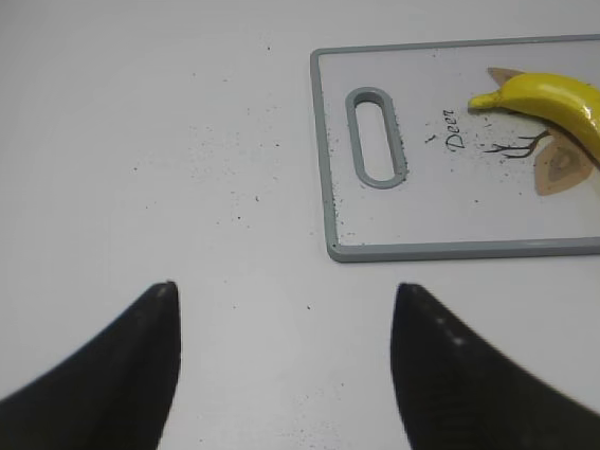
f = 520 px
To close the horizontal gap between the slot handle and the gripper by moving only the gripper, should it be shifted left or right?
right

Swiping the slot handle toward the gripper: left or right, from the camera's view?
left

